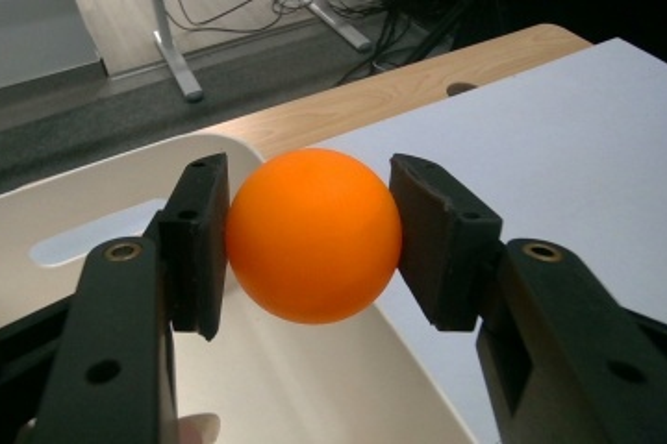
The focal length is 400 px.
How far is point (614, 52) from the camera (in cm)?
54.0
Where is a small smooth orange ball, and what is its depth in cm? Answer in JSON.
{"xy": [312, 219], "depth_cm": 9.6}
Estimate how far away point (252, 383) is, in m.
0.28
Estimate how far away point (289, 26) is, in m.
1.94
